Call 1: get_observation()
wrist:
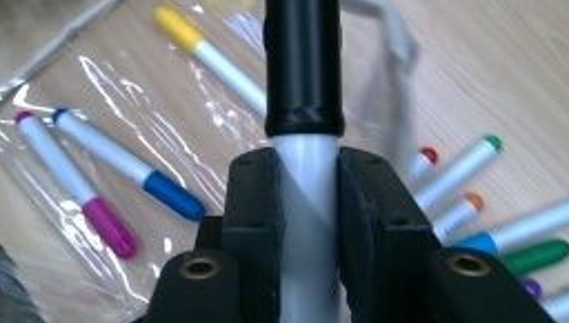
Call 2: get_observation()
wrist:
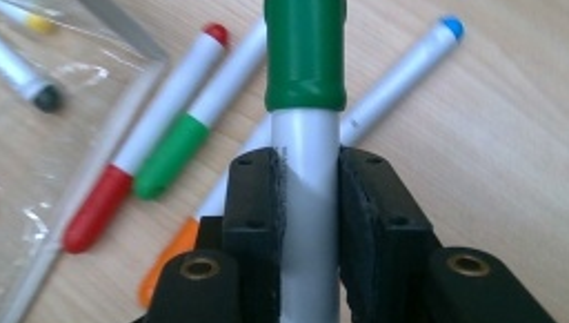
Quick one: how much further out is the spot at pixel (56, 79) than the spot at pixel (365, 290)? 175 mm
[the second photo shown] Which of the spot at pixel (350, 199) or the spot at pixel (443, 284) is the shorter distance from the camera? the spot at pixel (443, 284)
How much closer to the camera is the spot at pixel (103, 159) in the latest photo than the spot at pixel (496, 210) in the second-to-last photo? 92 mm
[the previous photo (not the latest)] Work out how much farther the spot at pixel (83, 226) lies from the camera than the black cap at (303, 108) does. 220 mm
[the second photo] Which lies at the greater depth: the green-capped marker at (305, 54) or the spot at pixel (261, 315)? the green-capped marker at (305, 54)
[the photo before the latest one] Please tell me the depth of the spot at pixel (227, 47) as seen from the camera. 369 mm
